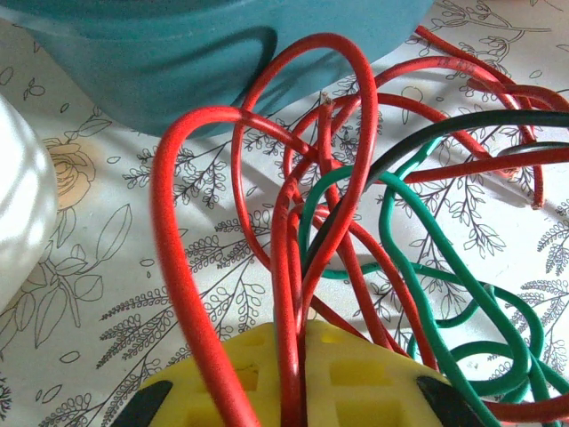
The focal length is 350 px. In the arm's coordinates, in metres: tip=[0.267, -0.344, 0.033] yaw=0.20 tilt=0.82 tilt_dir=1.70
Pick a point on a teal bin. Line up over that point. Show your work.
Teal bin: at (151, 61)
Where the gripper would land: (294, 340)
Offset right in the image ≈ -0.035 m
Offset up in the image ≈ 0.059 m
Image right, in the arm's axes = (cos(yaw), sin(yaw)) = (cos(0.20), sin(0.20)) = (0.980, 0.199)
Image up, in the arm's axes = (-sin(yaw), cos(yaw)) = (-0.199, 0.980)
Move = offset right · image right + offset up · image up = -0.035 · (0.980, 0.199) + 0.059 · (-0.199, 0.980) = (-0.046, 0.051) m
New position = tip + move = (0.267, -0.344) + (-0.046, 0.051) = (0.221, -0.293) m
Distance to move = √((-0.046)² + 0.051²) = 0.069 m
Lined up before the move (within 0.02 m)? 0.069 ≥ 0.02, so no
